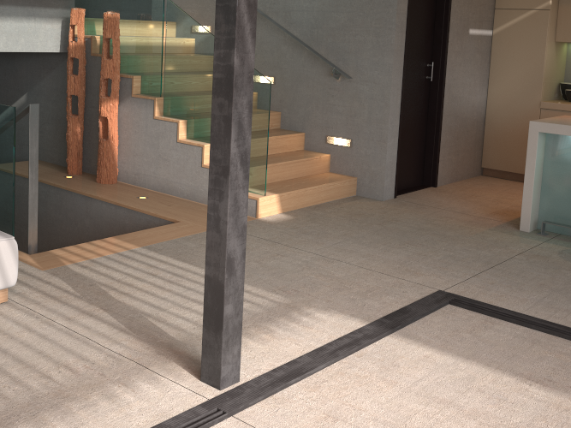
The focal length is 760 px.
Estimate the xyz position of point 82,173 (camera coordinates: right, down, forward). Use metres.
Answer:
(-2.04, -0.40, 7.54)

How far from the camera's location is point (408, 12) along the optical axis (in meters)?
6.82

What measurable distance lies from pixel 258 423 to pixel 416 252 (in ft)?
8.73

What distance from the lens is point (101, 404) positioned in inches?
124

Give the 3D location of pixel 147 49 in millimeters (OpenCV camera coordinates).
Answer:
(-1281, -1525, 6865)

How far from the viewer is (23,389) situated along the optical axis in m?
3.22

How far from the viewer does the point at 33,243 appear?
505 cm

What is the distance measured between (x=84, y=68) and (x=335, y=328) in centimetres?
435

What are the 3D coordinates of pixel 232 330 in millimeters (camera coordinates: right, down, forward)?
(-229, 494, 3313)

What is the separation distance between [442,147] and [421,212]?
134 centimetres

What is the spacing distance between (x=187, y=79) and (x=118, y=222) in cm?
139

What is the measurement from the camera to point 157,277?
466cm

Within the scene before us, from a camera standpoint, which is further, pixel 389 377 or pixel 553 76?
pixel 553 76

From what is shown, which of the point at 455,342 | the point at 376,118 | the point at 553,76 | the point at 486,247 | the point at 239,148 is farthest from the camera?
the point at 553,76

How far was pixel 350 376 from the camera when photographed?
3596 mm

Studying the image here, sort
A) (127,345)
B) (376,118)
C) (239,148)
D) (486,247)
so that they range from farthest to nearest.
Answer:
1. (376,118)
2. (486,247)
3. (127,345)
4. (239,148)

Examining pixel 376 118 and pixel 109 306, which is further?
pixel 376 118

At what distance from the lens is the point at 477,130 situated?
839 cm

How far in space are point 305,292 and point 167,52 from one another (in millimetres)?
3097

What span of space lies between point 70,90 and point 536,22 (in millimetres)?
4875

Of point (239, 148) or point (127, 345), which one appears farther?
point (127, 345)

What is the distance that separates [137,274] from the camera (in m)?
4.70

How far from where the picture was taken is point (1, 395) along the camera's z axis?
3.16m
